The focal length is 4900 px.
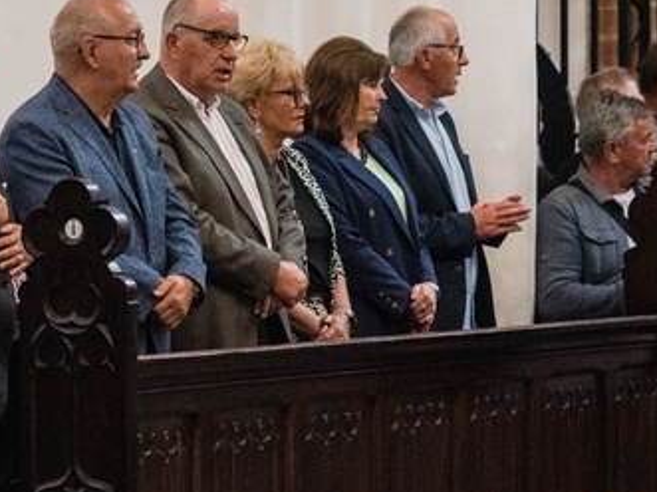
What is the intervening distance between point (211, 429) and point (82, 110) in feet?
2.91

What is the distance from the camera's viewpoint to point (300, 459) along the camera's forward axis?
454 inches

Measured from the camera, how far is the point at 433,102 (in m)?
14.4

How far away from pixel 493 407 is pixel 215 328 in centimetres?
106

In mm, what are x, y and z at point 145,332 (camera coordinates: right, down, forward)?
(-422, 199, 11326)

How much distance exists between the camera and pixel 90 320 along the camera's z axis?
10154mm

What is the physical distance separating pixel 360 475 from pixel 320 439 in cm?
30

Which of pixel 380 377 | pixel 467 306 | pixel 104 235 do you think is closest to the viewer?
pixel 104 235

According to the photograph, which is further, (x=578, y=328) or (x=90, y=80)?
(x=578, y=328)

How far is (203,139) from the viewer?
12353 millimetres

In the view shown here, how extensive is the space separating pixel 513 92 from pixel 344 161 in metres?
2.12

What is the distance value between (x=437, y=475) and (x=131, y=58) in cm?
166

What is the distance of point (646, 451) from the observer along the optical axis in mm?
14278

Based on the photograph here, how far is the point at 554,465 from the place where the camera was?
530 inches

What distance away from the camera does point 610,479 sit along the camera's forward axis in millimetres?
13949

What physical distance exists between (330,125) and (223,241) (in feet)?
4.85

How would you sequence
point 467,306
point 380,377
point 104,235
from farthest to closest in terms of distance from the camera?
point 467,306 > point 380,377 > point 104,235

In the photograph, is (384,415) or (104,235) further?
(384,415)

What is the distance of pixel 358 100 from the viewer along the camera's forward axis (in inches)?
526

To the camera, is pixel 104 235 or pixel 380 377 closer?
pixel 104 235

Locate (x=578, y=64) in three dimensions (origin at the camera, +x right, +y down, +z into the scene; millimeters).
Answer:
(1224, -889, 23993)

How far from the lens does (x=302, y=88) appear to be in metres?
13.2

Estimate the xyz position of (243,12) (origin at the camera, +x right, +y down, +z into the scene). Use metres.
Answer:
(-0.27, -0.75, 15.75)
